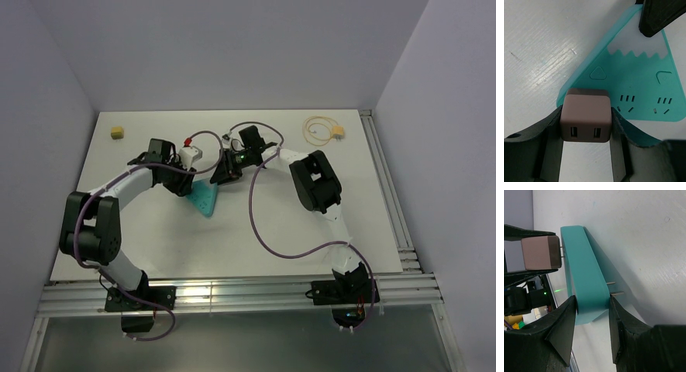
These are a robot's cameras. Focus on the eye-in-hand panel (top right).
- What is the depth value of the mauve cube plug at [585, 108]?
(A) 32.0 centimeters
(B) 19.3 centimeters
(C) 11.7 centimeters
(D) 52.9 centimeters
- C
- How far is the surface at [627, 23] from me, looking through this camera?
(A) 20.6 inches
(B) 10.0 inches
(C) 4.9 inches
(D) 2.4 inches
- C
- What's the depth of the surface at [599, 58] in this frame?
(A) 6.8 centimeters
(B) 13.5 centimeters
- B
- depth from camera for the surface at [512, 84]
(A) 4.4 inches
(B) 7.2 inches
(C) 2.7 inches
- B
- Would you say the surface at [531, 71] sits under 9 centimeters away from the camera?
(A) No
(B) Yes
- A
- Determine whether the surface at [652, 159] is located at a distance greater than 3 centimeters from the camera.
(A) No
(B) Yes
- B
